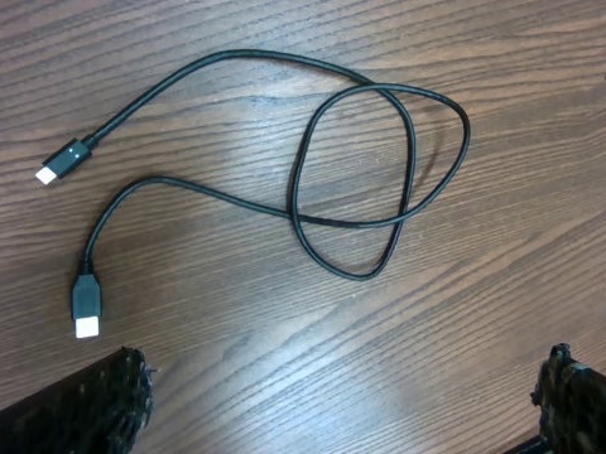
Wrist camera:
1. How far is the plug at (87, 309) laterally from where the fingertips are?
To be in line with the plug at (87, 309), the fingertips should slide 15.9 centimetres left.
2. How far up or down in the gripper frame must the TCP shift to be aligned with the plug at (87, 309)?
The gripper's vertical error to the plug at (87, 309), expressed in its own frame, is 8.2 centimetres down.
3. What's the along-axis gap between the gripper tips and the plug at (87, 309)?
The approach depth from the fingertips to the plug at (87, 309) is about 13.0 centimetres.
